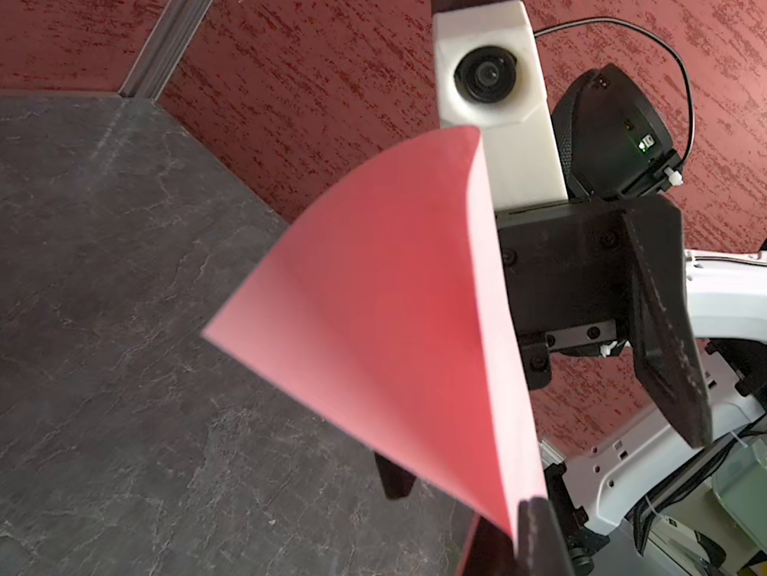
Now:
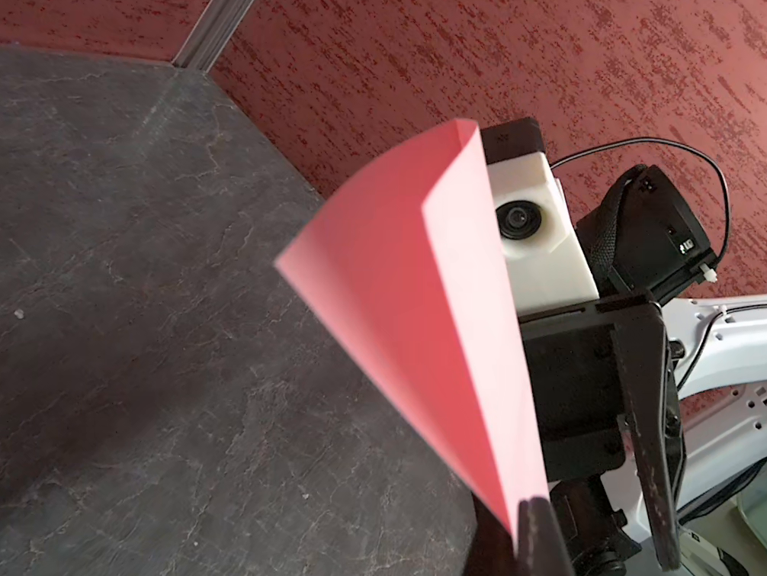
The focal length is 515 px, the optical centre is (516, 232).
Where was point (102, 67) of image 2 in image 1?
[42, 104]
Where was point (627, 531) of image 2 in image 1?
[590, 526]
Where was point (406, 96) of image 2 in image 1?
[360, 112]
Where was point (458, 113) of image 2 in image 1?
[413, 125]
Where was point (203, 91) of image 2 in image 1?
[153, 119]
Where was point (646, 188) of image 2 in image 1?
moved
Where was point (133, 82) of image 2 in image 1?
[76, 116]
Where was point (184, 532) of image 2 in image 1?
[145, 570]
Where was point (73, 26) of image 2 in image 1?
[9, 64]
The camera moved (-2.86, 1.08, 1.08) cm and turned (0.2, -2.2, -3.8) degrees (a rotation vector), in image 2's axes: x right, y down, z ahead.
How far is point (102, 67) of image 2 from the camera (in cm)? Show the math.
In image 1: (42, 104)
Lens distortion: small, but non-square pixels can throw off triangulation
Depth by eye ≈ 62.5 cm
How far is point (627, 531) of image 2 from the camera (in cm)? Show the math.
In image 1: (590, 526)
Lens distortion: small, but non-square pixels can throw off triangulation
Depth by eye ≈ 47.5 cm
